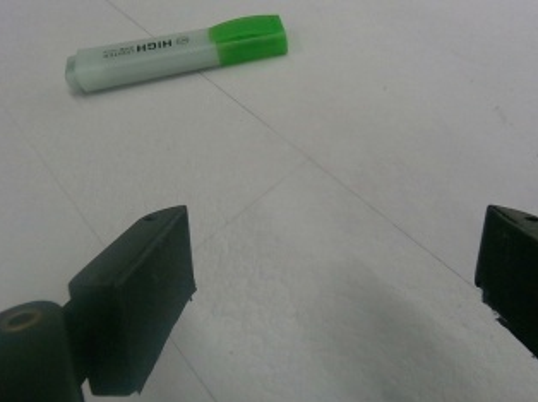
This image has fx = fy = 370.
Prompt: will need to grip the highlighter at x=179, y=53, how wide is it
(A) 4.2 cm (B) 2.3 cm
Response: B

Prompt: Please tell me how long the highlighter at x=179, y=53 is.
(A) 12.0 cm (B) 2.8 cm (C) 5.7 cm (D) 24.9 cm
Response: A

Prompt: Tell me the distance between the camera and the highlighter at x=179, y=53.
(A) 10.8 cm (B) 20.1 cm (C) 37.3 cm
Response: B

